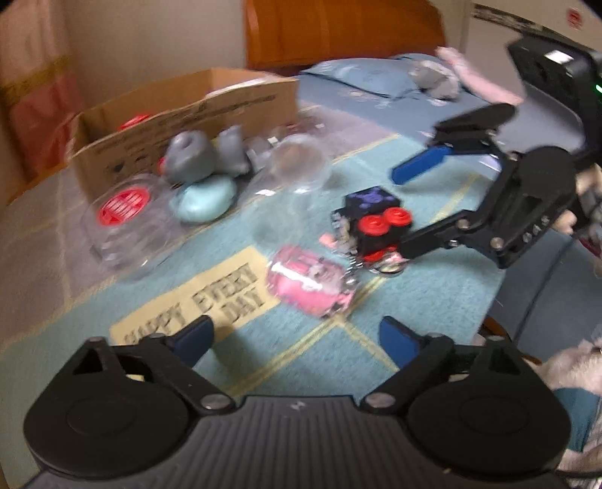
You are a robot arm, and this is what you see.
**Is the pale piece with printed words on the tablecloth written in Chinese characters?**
No, the printed words on it are in English letters.

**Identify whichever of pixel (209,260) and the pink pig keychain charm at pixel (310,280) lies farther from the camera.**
pixel (209,260)

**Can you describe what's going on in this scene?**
Black gripper jaws with blue tips reach over a table covered in a blue-green and greyish cloth, where small trinkets and clear plastic containers sit near an open carton. Another black gripper comes in from the right, close to a dark trinket with red round parts. Behind the table there is a bed with a wooden headboard and blue bedding.

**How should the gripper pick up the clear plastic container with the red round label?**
Close gently around its sides, since thin clear plastic could be squashed by a hard squeeze.

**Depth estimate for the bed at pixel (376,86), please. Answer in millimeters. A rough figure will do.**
855 millimetres

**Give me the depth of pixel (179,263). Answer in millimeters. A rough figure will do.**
192 millimetres

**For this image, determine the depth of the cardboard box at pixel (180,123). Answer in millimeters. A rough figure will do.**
220 millimetres

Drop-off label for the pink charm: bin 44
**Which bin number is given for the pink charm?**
Bin 44

